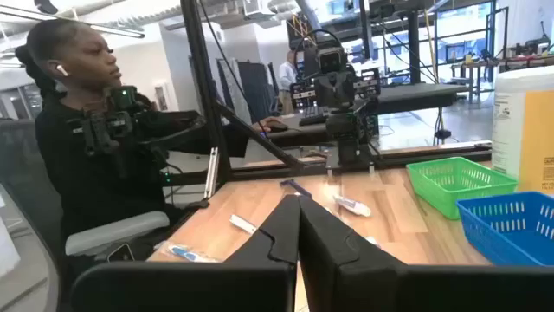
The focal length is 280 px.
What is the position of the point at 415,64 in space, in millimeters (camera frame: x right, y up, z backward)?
(682, 449, -1347)

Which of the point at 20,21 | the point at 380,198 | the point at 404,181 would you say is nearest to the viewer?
the point at 380,198

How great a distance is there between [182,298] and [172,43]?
16.250ft

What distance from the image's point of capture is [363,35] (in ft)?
3.340

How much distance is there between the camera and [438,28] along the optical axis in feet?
12.456

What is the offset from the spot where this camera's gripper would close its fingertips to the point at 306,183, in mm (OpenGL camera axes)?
(71, -46, -608)

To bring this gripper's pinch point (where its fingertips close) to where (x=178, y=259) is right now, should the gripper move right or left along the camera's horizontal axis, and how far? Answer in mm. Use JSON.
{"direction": "left", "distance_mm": 169}

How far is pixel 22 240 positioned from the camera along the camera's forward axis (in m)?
2.461

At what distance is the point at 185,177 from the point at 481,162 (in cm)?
80.0

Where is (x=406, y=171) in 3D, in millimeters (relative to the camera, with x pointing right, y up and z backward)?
(321, -33, -683)

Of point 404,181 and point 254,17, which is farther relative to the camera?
point 254,17

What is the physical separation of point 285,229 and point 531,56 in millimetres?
4604

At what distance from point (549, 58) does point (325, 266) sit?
455.1cm

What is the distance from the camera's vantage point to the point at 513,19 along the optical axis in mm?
3518

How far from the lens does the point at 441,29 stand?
379.6 cm

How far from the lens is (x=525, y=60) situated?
131.00 inches

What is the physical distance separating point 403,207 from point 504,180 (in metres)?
0.158

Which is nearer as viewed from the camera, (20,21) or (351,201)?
(351,201)

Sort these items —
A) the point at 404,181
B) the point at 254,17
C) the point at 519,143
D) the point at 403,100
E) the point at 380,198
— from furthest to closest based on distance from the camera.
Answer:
the point at 254,17
the point at 403,100
the point at 404,181
the point at 380,198
the point at 519,143

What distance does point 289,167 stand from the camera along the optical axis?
0.813 metres

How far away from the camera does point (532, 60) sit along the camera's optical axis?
3.286m

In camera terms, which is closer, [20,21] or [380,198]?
[380,198]

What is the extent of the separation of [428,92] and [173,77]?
13.885ft

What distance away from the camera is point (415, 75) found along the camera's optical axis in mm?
1358

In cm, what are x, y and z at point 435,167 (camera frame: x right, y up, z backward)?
(33.0, -2.0, -57.2)

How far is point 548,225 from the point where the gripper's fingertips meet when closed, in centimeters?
43.9

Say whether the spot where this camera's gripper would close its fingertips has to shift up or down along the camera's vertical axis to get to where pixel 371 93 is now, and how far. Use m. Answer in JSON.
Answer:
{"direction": "up", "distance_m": 0.156}
